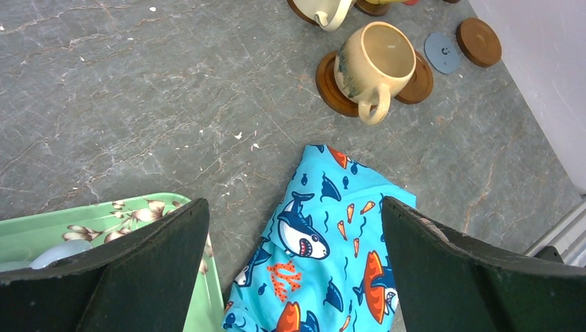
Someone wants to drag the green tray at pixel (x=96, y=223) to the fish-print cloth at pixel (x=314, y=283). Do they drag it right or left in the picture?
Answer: right
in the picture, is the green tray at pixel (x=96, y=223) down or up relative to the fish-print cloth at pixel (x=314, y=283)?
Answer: up
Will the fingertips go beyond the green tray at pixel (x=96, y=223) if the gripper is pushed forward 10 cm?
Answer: yes
